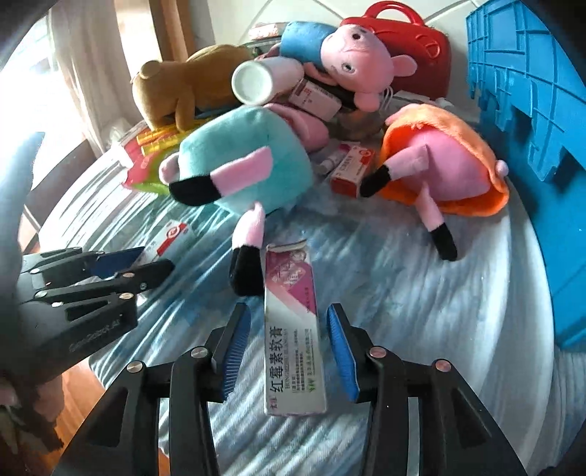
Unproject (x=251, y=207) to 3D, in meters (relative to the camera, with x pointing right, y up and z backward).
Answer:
(-0.026, 0.027, -0.150)

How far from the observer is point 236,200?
0.145 m

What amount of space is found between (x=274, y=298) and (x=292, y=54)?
295 millimetres

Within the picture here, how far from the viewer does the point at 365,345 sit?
3.23 inches

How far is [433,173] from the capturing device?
0.138 meters

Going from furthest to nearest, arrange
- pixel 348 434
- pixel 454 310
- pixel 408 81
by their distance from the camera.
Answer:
1. pixel 408 81
2. pixel 454 310
3. pixel 348 434

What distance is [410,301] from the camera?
12.5 cm

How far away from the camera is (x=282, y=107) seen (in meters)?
0.181

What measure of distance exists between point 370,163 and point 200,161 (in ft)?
0.515

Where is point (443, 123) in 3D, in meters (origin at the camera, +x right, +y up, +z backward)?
(0.111, 0.089, -0.118)

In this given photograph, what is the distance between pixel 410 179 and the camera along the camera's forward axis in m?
0.160

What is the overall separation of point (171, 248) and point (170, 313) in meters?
0.059

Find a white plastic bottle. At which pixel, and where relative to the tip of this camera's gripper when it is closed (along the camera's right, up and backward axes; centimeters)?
(267, 82), offset (-2.2, 19.3, -4.4)

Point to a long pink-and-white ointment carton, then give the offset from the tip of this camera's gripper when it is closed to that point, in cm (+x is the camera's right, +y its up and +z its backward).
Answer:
(293,330), offset (0.1, -0.5, 2.0)

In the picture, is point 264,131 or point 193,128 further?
point 193,128

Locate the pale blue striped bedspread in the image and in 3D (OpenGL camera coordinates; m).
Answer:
(421,311), at (0.082, -0.040, -0.119)

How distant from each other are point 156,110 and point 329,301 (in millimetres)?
279

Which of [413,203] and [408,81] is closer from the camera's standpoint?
[413,203]

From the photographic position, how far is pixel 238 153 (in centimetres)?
13.5

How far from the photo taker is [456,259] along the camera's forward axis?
136 millimetres
